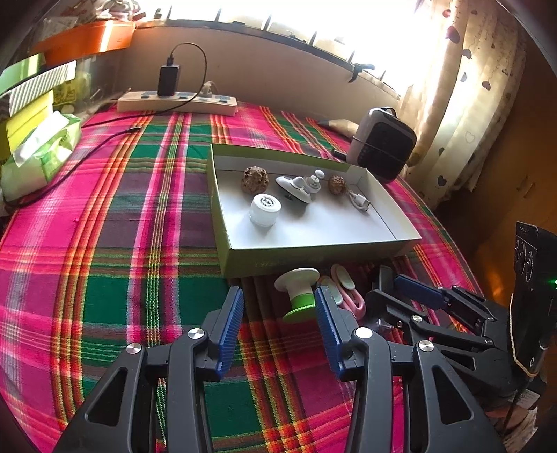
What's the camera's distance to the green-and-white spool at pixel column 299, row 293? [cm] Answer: Estimated at 14.0 cm.
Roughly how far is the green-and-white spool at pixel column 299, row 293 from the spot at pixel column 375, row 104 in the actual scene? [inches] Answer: That's roughly 29.5 in.
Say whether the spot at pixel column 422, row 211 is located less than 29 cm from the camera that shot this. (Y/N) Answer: N
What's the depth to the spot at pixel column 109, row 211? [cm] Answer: Around 15.4 cm.
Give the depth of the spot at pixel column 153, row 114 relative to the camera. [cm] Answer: It's about 31.5 cm away.
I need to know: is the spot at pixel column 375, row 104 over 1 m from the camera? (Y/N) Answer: N
